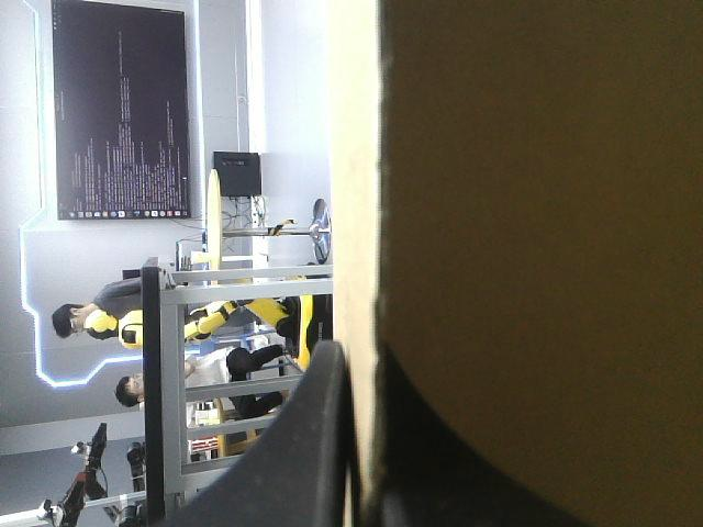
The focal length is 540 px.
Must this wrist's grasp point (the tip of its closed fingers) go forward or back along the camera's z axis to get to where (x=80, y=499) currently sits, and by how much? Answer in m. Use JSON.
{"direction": "forward", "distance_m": 1.469}

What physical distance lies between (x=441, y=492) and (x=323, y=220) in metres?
3.40

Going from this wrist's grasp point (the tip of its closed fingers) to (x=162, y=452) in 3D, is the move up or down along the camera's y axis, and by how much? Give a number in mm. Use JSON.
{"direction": "down", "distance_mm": 546}

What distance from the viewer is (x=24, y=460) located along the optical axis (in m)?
5.10

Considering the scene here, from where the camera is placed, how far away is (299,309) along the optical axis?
10.771ft

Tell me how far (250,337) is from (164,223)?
2188 millimetres

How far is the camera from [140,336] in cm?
284.7

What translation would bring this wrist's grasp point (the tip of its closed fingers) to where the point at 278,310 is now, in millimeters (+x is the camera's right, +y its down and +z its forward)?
(-422, 421, 3205)

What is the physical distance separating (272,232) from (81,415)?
3166 millimetres

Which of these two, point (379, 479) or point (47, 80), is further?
point (47, 80)

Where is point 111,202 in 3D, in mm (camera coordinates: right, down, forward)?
(-2236, -323, 5192)

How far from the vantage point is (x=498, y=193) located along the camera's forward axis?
0.288ft

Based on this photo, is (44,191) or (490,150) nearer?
(490,150)

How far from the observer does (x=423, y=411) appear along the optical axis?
0.279 ft

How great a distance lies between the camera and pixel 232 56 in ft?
18.11

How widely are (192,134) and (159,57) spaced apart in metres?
0.77

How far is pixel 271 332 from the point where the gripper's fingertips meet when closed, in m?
3.60

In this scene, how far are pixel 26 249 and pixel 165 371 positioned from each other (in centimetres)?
426.5

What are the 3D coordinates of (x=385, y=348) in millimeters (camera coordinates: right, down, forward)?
(6, 18, 89)

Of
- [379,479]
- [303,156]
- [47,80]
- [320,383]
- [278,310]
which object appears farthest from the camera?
[47,80]

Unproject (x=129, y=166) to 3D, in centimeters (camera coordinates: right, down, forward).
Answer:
(-208.3, -67.2, 522.2)

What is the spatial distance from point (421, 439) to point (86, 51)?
5.78 m

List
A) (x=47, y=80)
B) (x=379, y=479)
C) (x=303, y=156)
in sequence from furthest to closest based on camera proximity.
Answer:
1. (x=47, y=80)
2. (x=303, y=156)
3. (x=379, y=479)

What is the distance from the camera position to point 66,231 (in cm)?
510.8

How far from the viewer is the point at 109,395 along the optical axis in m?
5.22

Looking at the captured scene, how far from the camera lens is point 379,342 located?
0.09m
